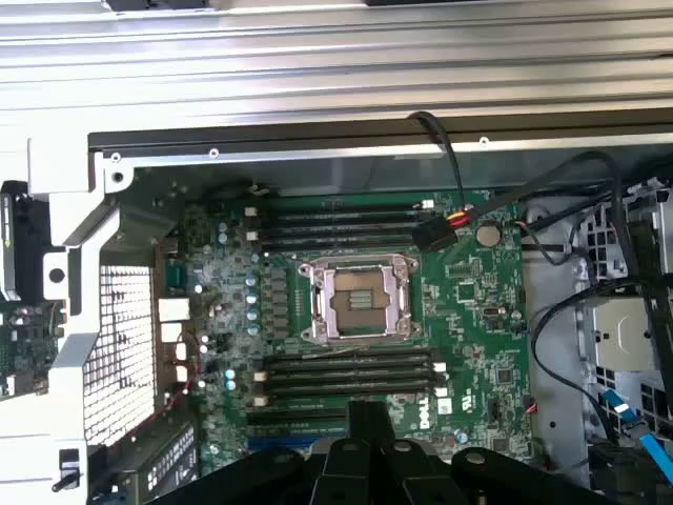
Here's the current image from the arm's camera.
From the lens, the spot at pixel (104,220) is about 22.4 centimetres away.
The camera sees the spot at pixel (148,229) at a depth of 27.4 centimetres.
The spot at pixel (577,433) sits 36.3 centimetres from the camera.
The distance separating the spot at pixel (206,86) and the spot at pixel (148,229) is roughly 17.9 centimetres.
